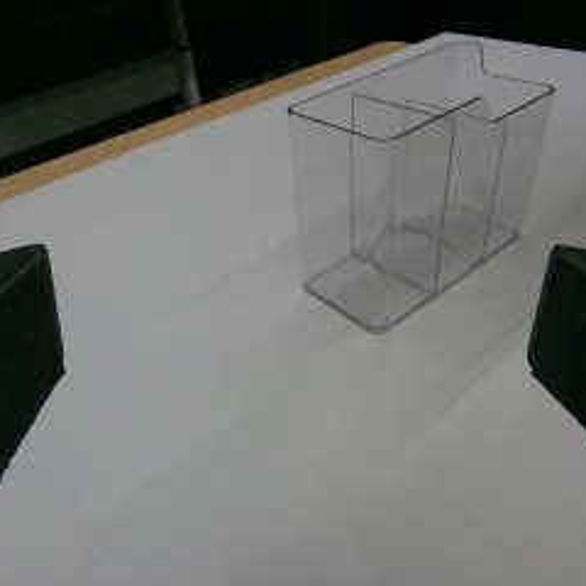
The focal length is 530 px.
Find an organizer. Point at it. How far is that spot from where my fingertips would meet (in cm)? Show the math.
Where the fingertips would meet: pixel (282, 270), depth ≈ 10.8 cm
Organizer: pixel (418, 194), depth ≈ 22.7 cm
Ahead = object depth − fingertip depth = 22.7 − 10.8 = 11.9 cm
Right of the fingertips ≈ 6.4 cm
Down from the fingertips ≈ -3.8 cm
Total distance = √(ahead² + right² + down²) = √(11.9² + 6.4² + (-3.8)²) = 14.0 cm
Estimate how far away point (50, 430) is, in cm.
24.3
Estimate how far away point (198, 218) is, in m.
0.379
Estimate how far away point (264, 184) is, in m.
0.407
